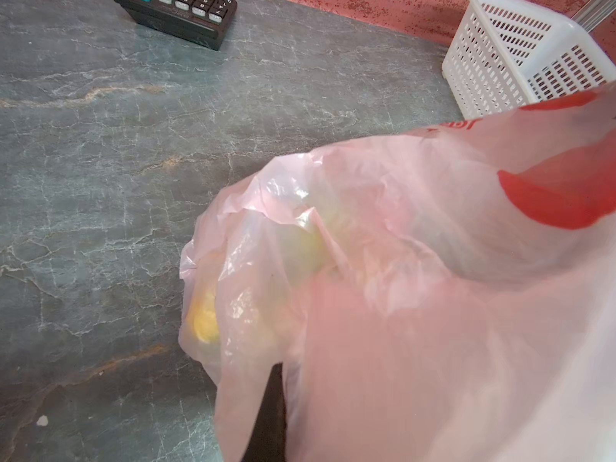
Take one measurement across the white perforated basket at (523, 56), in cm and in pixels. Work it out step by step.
Real size ≈ 24.9 cm
Opposite edges: (442, 67), (584, 30)
Size in pixels = √((584 - 442)² + (67 - 30)²) = 147 px
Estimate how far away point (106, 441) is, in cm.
17.8
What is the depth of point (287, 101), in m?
0.35
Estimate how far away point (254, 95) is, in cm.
34.3
